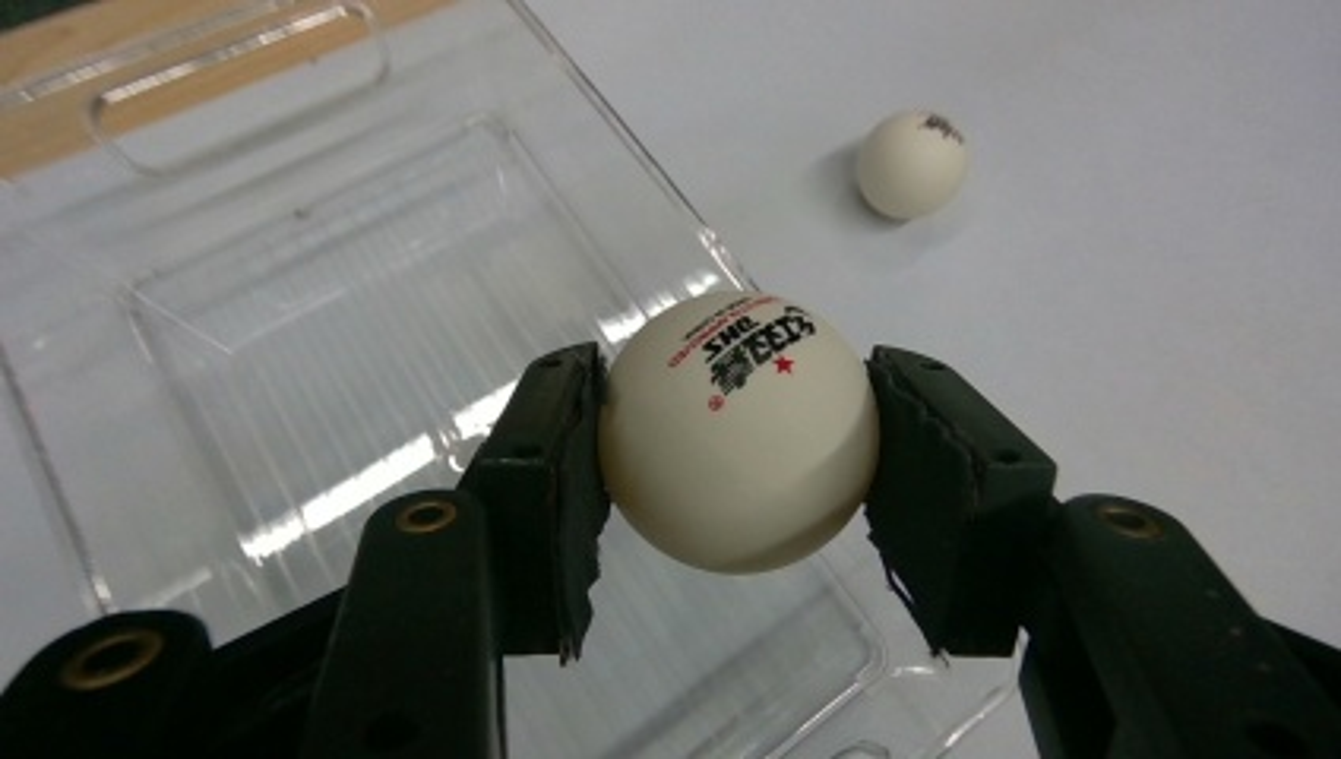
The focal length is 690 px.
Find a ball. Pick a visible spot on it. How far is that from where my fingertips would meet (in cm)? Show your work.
Where the fingertips would meet: pixel (732, 419), depth ≈ 11.2 cm
Ball: pixel (915, 153), depth ≈ 24.2 cm
Ahead = object depth - fingertip depth = 24.2 - 11.2 = 13.0 cm
Right of the fingertips ≈ 7.7 cm
Down from the fingertips ≈ -8.7 cm
Straight-line distance = √(ahead² + right² + down²) = √(13.0² + 7.7² + (-8.7)²) = 17.4 cm
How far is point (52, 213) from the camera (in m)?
0.24
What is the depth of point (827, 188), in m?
0.28
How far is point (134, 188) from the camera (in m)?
0.25
